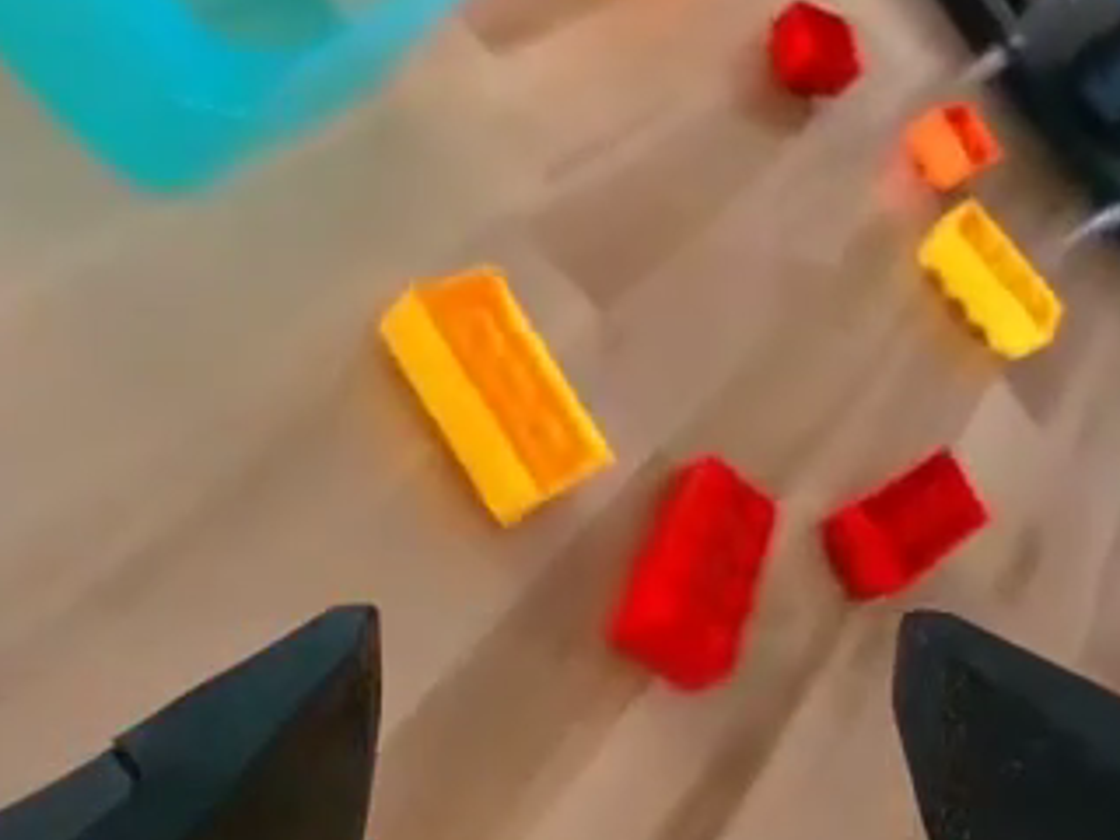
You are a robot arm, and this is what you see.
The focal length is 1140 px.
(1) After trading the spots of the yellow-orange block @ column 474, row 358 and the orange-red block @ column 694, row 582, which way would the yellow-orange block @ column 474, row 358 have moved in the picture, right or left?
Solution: right
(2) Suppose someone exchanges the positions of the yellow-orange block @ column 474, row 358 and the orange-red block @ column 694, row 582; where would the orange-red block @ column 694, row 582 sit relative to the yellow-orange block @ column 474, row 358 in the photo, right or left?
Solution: left
